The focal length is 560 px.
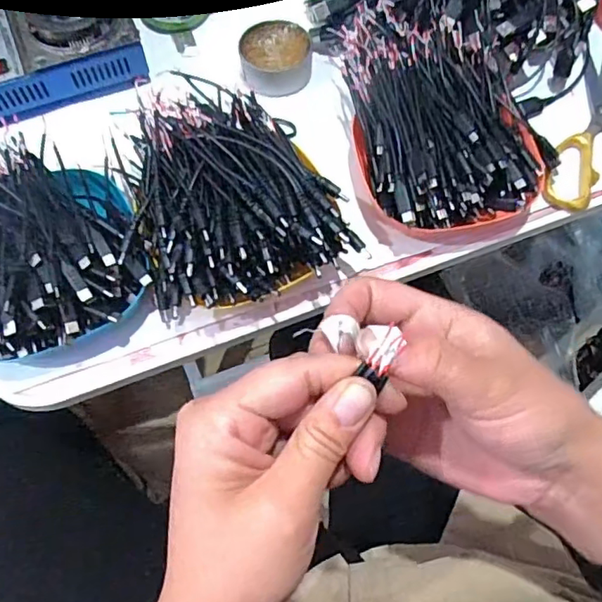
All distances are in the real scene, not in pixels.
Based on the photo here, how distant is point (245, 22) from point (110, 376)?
35.4 cm

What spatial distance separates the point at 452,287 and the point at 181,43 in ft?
1.377

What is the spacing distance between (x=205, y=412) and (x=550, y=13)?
46.8cm

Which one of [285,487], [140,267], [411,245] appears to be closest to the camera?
[285,487]

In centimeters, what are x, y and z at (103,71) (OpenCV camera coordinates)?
(-16.7, -19.4, 47.4)

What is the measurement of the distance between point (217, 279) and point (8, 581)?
0.282 metres

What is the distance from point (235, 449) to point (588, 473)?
0.156m

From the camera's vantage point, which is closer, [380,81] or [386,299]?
[386,299]

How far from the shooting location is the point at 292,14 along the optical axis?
52.2 cm

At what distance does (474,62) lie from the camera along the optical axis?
17.74 inches

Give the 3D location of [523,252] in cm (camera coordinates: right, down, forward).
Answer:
(27.5, -6.0, 69.4)

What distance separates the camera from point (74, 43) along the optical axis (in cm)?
46.0

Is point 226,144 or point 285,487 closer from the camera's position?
point 285,487

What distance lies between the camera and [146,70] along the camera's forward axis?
0.486m

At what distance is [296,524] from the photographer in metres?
0.195

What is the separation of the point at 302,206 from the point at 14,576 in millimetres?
349

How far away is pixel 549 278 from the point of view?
2.239ft

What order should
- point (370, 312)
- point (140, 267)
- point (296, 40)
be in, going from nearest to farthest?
point (370, 312) < point (140, 267) < point (296, 40)

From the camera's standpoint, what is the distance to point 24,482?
444 millimetres

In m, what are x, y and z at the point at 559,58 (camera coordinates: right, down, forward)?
(0.222, -0.209, 0.483)

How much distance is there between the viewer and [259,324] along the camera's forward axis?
40.6 centimetres

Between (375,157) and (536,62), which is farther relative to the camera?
(536,62)

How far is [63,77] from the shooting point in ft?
1.516
